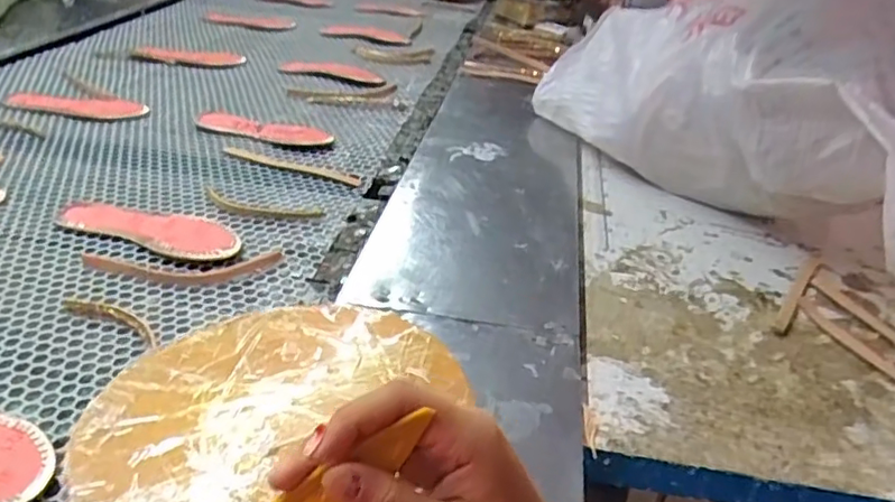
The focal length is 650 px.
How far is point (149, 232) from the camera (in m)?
0.753
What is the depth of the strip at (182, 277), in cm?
69.7
